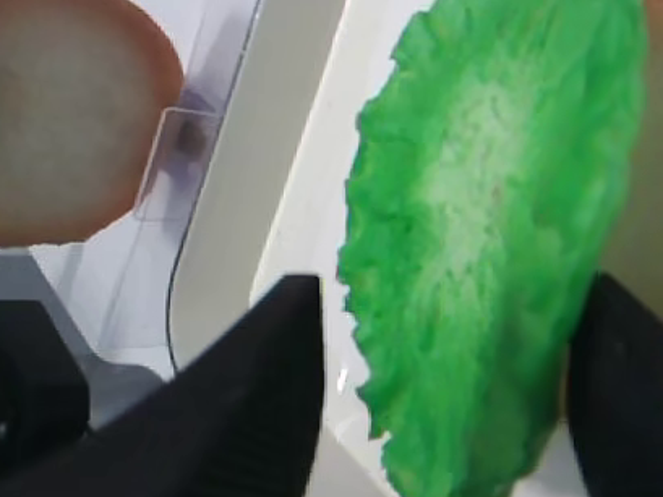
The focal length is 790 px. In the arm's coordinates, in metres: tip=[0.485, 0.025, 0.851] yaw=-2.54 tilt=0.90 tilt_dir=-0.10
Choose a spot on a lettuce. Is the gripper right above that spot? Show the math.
Lettuce: at (485, 204)
Where the gripper would land: (444, 324)
Gap right in the picture ≈ 0.008 m
Gap up in the picture ≈ 0.019 m
Picture right, in the arm's axes = (cos(yaw), sin(yaw)) = (cos(-2.54), sin(-2.54)) = (-0.824, -0.566)
Picture up, in the arm's axes = (-sin(yaw), cos(yaw)) = (0.566, -0.824)
Move = gap right · picture right + gap up · picture up = 0.008 · (-0.824, -0.566) + 0.019 · (0.566, -0.824) = (0.004, -0.020) m
Target = tip + move = (0.485, 0.025) + (0.004, -0.020) = (0.489, 0.005) m
Length of the move = √(0.004² + (-0.020)²) = 0.02040 m
Lined up (within 0.02 m)? 0.02040 ≥ 0.02, so no
